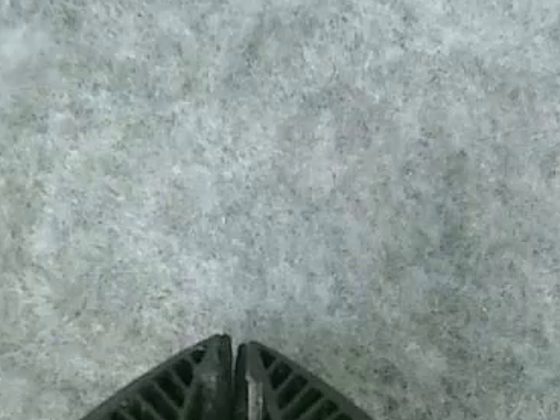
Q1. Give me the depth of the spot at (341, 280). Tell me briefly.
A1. The spot at (341, 280) sits about 16.2 cm away.

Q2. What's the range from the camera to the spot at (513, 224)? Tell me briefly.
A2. 17.9 cm.

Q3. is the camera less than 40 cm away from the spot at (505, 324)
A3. Yes.

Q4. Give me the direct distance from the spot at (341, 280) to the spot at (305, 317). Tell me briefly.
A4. The distance is about 1.3 cm.

